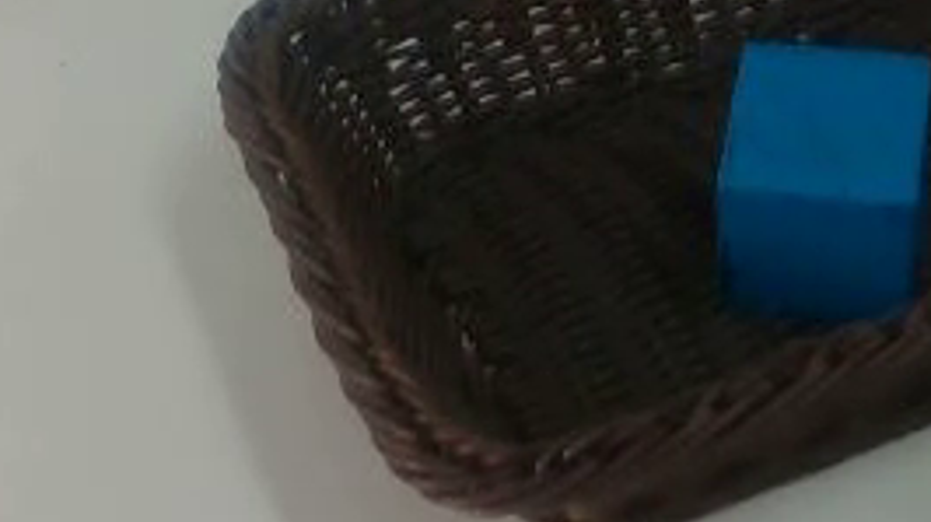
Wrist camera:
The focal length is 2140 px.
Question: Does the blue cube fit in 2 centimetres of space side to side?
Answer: No

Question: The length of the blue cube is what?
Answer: 6.9 centimetres

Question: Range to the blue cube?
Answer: 51.8 centimetres

